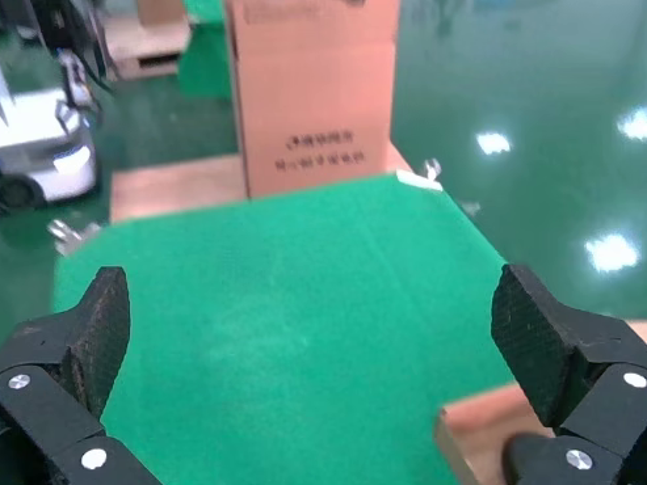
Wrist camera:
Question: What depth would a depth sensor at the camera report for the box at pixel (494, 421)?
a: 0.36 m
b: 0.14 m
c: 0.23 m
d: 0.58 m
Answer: d: 0.58 m

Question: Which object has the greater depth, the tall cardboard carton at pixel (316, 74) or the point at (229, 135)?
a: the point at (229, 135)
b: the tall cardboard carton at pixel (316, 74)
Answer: a: the point at (229, 135)

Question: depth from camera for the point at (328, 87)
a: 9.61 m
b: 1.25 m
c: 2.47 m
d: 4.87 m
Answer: b: 1.25 m

